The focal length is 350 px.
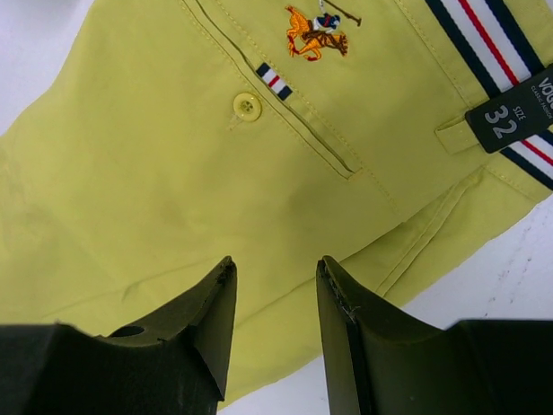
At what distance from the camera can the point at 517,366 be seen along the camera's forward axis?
0.093 feet

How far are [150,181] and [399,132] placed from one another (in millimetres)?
154

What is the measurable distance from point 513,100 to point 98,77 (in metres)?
0.21

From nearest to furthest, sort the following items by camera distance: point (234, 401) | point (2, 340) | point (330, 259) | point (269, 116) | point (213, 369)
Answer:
point (2, 340), point (213, 369), point (330, 259), point (269, 116), point (234, 401)

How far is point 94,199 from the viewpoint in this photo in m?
0.24

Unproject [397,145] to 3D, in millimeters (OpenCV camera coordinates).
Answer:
(61, -31, 175)

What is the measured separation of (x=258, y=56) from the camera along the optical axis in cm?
17.1

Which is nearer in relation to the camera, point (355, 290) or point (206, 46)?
point (355, 290)

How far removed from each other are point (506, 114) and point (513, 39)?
2.9 cm

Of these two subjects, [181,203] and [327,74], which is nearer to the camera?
[327,74]

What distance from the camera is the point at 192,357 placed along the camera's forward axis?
71mm

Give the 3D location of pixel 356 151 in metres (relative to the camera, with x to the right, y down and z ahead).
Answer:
(0.042, -0.030, 0.181)

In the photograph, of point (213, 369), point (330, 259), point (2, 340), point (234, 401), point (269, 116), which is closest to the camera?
point (2, 340)

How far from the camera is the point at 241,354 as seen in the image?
0.27 meters

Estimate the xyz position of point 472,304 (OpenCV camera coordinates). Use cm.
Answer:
(13.3, 6.5, 23.1)

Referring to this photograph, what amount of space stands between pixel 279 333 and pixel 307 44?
0.19 metres

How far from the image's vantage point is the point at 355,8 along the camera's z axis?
0.15m

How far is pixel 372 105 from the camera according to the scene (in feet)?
0.55

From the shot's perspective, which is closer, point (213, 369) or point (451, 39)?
point (213, 369)

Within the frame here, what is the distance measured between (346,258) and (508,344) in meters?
0.19

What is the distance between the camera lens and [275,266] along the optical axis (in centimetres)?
22.9

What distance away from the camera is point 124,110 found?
8.22 inches

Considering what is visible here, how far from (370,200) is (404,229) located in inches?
1.14
